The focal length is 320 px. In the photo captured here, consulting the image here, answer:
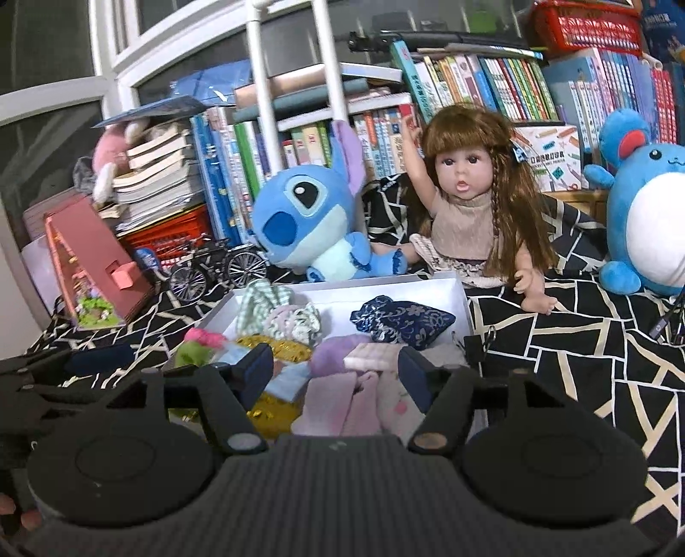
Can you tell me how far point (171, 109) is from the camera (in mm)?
416

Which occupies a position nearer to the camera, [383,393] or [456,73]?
[383,393]

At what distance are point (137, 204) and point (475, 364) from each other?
585 millimetres

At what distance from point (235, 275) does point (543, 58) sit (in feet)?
2.181

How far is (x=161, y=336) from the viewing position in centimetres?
41.4

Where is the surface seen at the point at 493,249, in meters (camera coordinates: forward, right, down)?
(0.340, 0.180, -0.027)

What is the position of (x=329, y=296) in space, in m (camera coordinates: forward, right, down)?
(0.388, -0.011, 0.029)

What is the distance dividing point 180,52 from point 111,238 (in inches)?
18.84

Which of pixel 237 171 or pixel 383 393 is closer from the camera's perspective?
pixel 383 393

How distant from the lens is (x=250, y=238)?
0.487 metres

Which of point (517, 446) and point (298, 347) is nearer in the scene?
point (517, 446)

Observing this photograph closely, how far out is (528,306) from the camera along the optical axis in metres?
0.306

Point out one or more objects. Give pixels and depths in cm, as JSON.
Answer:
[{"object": "navy pouch", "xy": [403, 319], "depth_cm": 29.4}]

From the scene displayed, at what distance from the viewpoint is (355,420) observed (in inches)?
7.31

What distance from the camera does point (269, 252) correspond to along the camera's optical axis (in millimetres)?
404

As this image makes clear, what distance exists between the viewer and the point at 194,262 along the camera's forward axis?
48.8 cm

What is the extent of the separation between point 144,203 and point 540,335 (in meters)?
0.626

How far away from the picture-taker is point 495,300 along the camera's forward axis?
0.336m
